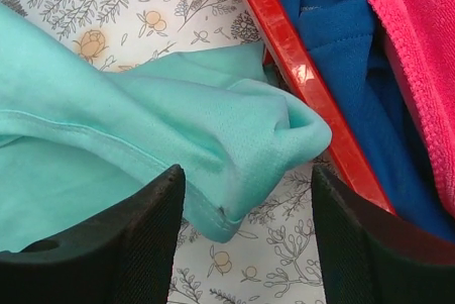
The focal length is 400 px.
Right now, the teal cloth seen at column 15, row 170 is 166 millimetres from the gripper tips.
